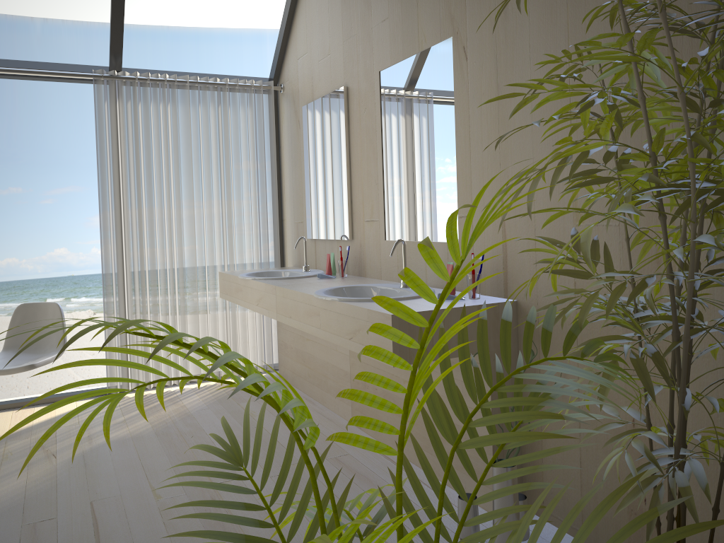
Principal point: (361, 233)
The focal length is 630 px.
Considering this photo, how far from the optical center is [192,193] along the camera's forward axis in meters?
4.21

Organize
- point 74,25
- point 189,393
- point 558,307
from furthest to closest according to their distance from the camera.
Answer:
point 74,25 → point 189,393 → point 558,307

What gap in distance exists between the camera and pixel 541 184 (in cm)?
217

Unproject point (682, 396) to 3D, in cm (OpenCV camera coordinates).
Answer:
(51, 26, 100)

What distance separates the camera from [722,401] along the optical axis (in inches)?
41.6

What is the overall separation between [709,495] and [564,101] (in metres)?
1.40

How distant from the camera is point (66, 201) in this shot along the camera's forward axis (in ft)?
43.5

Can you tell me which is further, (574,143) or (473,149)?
(473,149)

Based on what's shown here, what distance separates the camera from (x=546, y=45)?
2.12 m

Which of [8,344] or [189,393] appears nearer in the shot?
[8,344]

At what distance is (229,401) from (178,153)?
1.65 metres

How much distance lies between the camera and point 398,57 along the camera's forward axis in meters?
3.01

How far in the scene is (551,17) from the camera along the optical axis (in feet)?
6.88

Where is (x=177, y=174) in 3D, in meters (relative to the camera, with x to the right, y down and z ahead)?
(-1.23, -0.40, 4.19)

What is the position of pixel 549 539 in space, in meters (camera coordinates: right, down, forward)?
(0.63, 1.02, 2.09)

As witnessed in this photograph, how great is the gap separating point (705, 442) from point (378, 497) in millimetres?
1498

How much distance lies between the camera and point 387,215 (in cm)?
319

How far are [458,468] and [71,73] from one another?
127 inches

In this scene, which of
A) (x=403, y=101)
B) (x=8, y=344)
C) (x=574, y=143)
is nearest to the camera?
(x=574, y=143)

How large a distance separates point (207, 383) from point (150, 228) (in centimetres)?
114

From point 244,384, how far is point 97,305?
46.3ft

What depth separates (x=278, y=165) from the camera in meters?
4.61

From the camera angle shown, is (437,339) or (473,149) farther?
(473,149)
